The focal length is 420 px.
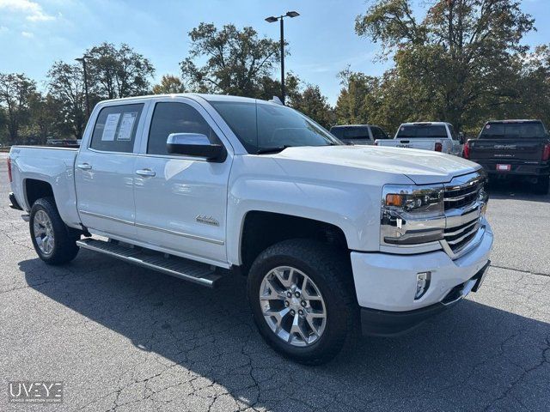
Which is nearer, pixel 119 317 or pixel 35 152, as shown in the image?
pixel 119 317

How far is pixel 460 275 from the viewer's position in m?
2.73

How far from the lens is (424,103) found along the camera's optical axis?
24.0 meters

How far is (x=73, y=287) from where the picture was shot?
460 centimetres

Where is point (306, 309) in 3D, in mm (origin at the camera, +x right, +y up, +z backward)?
(224, -739, -2961)

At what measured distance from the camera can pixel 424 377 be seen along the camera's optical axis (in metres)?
2.88

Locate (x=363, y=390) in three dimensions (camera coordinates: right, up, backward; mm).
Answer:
(577, -1213, -2719)

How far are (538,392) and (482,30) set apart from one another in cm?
2453

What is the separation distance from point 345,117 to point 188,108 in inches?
1524

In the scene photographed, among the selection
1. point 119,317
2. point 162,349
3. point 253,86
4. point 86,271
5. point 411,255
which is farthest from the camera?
point 253,86

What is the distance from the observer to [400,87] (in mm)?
24438

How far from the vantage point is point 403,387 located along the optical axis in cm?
276

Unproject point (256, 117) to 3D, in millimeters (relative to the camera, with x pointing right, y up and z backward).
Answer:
(-172, 827, -3857)

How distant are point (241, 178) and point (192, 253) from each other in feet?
3.03

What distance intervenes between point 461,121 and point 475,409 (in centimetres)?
2427

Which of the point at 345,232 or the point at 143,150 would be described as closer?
the point at 345,232

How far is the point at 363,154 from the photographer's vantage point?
10.6ft

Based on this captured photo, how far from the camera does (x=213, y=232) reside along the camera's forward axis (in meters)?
3.38

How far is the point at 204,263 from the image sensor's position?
3738mm

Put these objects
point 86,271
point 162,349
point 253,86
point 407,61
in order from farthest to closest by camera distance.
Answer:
point 253,86 > point 407,61 > point 86,271 > point 162,349

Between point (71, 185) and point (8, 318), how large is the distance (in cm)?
161

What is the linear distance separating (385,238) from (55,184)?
4.15 m

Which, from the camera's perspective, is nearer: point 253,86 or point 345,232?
point 345,232
